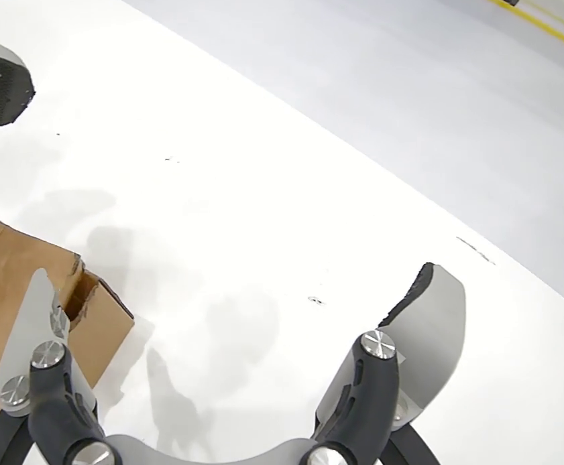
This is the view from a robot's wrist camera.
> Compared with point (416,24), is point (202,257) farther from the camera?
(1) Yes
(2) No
2
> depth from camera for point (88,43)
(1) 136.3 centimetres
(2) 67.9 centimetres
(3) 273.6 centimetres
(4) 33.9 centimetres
4
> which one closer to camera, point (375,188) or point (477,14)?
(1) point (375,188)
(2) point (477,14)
1
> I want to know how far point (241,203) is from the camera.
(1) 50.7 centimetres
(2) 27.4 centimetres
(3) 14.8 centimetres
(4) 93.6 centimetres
2
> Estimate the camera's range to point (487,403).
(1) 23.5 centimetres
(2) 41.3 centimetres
1
